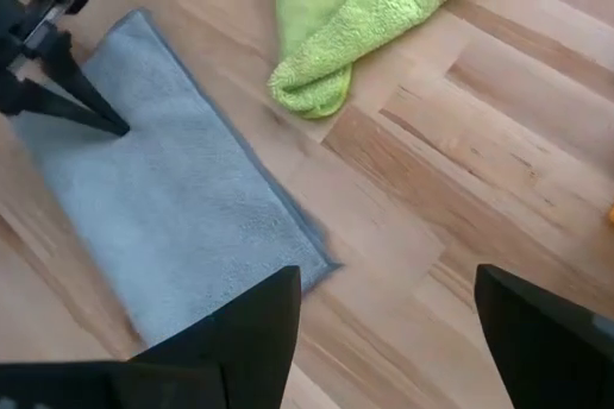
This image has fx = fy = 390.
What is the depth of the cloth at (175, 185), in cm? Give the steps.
Actual size ~ 15.6 cm
Endpoints: (90, 252), (238, 136)
Size in the image = sqrt((238 - 90)**2 + (252 - 136)**2) = 188 px
Distance from the camera = focal length * actual size / size in the image = 390 * 15.6 / 188 = 32.4 cm
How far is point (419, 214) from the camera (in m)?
0.264
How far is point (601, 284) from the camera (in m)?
0.236
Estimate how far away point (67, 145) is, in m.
0.336
